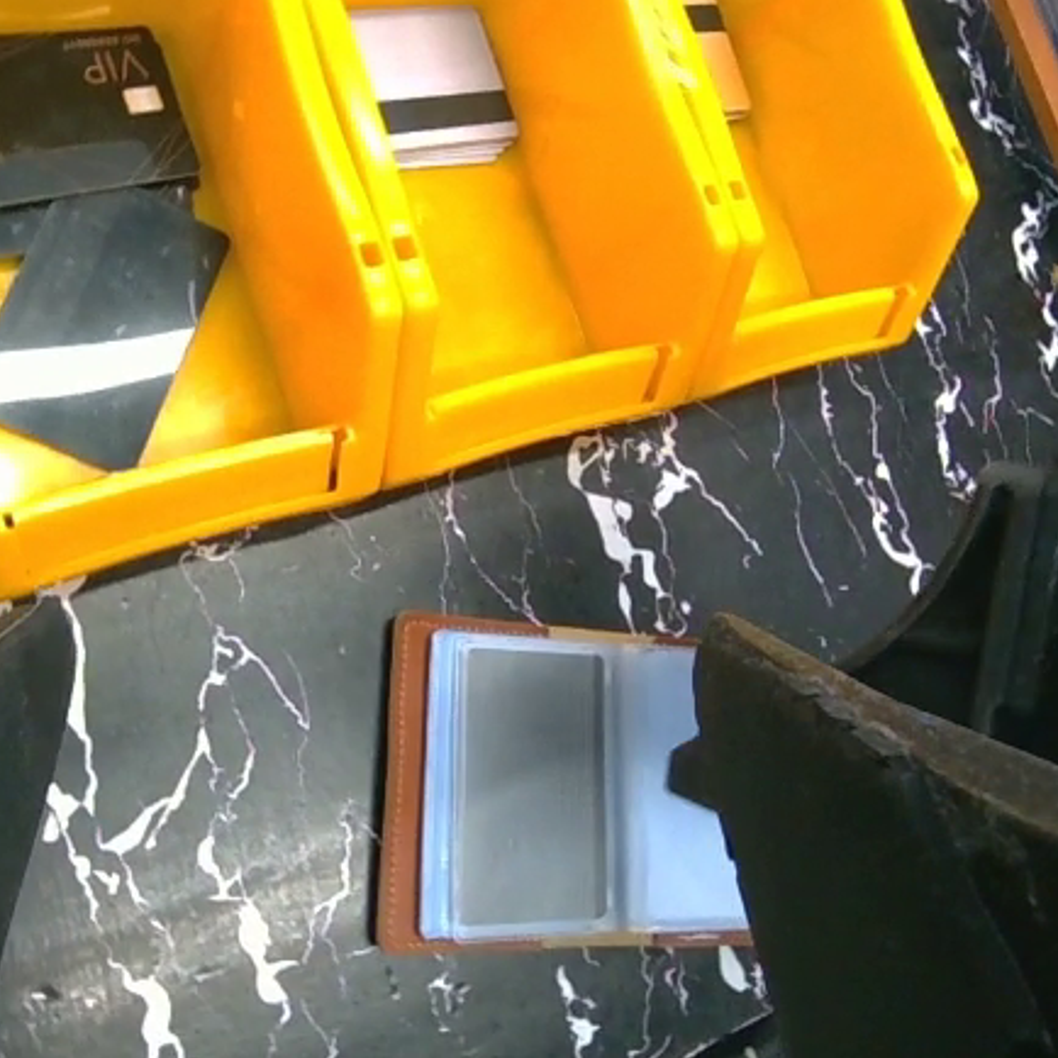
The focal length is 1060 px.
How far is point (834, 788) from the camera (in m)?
0.101
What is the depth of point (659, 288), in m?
0.350
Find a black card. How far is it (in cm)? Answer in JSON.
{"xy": [40, 115], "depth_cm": 31.8}
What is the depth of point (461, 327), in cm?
37.0
